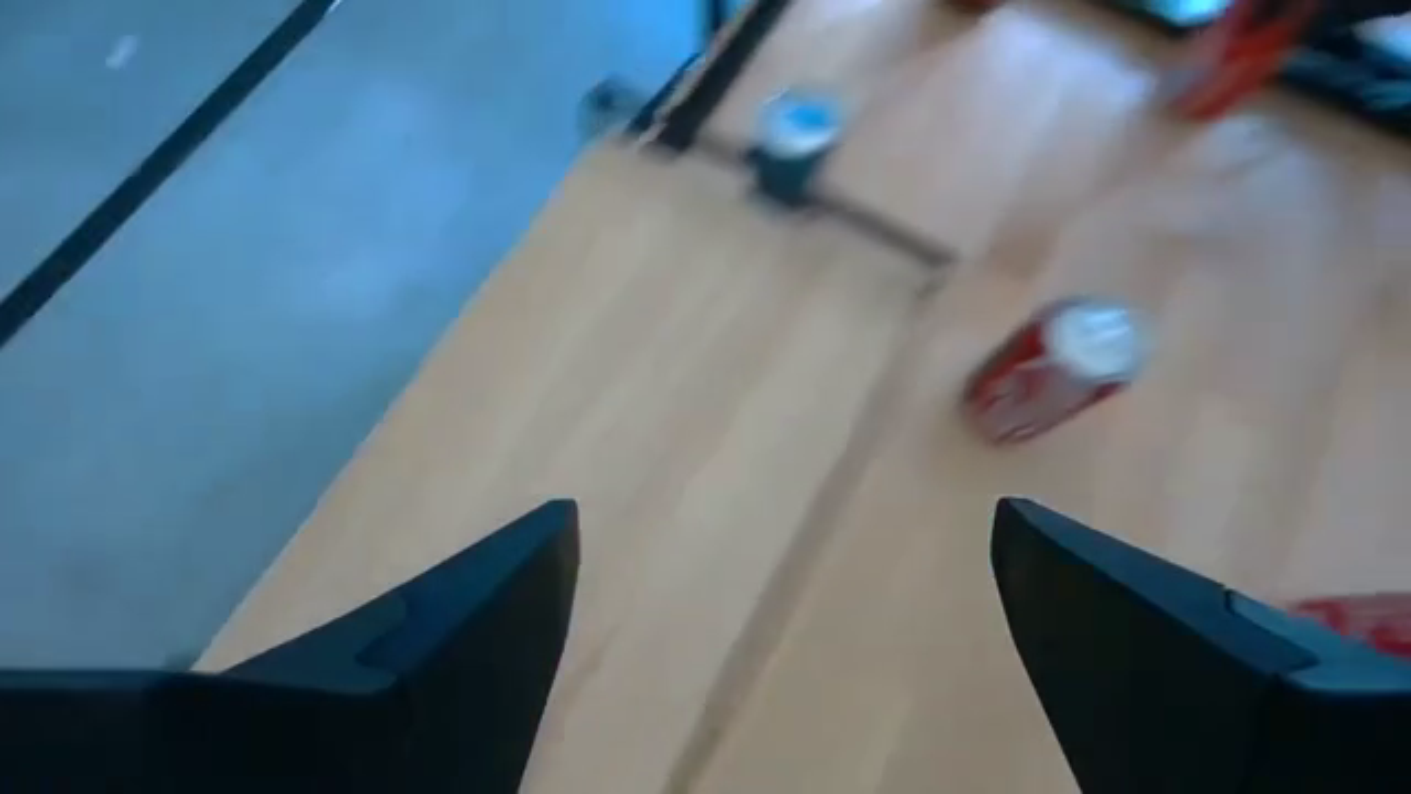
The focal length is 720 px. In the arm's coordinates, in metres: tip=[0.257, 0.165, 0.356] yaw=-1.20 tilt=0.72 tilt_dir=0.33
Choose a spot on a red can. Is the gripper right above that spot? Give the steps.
Red can: pixel (1070, 360)
Going straight down, the gripper lands at: (719, 630)
Offset right in the image ≈ 0.193 m
Offset up in the image ≈ 0.143 m
Image right, in the arm's axes = (cos(yaw), sin(yaw)) = (cos(-1.20), sin(-1.20)) = (0.362, -0.932)
Image up, in the arm's axes = (-sin(yaw), cos(yaw)) = (0.932, 0.362)
Move = offset right × image right + offset up × image up = 0.193 × (0.362, -0.932) + 0.143 × (0.932, 0.362) = (0.203, -0.128) m
Target = tip + move = (0.257, 0.165) + (0.203, -0.128) = (0.460, 0.037) m
Distance to move = √(0.203² + (-0.128)²) = 0.240 m
Lined up (within 0.02 m)? 0.240 ≥ 0.02, so no
